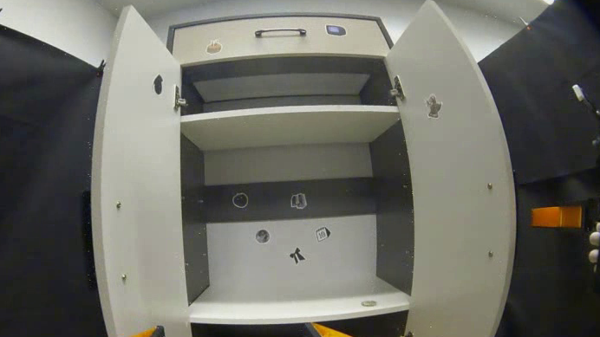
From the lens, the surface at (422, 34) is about 38.9 cm away.
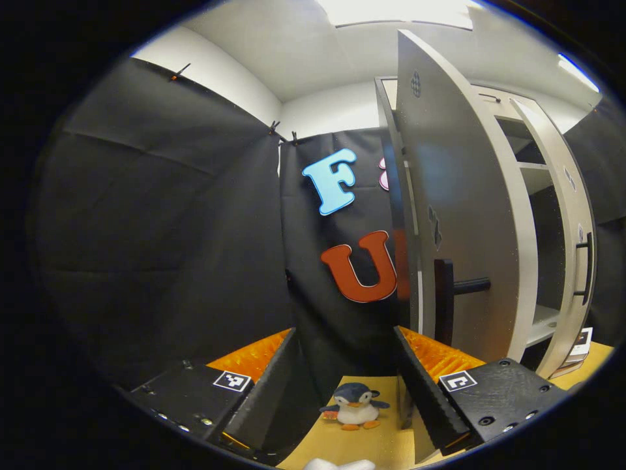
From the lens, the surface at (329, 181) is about 93.9 cm away.
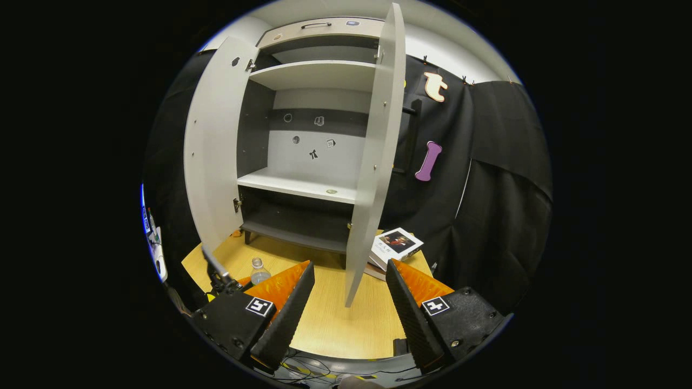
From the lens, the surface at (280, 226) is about 57.9 cm away.
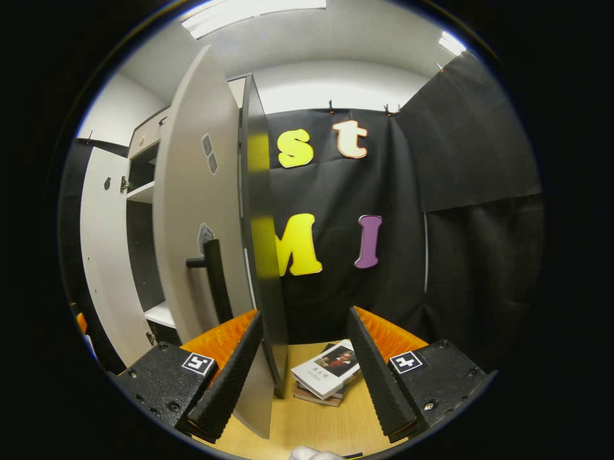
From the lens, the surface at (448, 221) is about 76.5 cm away.
